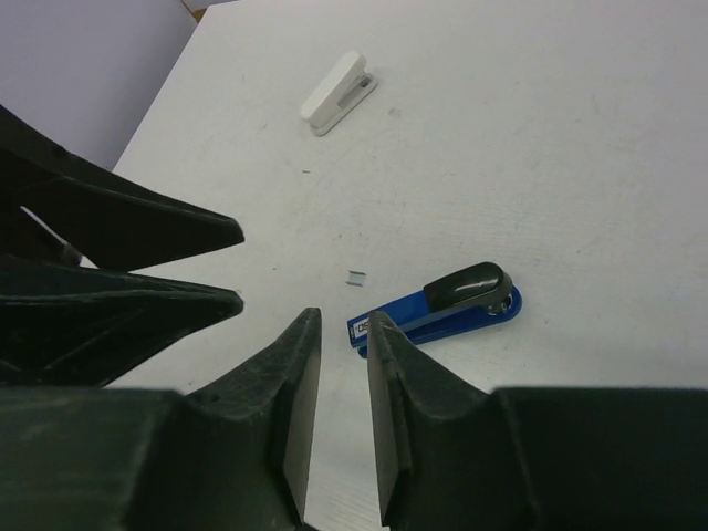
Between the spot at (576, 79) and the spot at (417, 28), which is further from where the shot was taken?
the spot at (417, 28)
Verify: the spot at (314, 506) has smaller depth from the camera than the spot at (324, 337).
yes
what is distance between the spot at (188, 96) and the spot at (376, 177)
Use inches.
16.7 inches
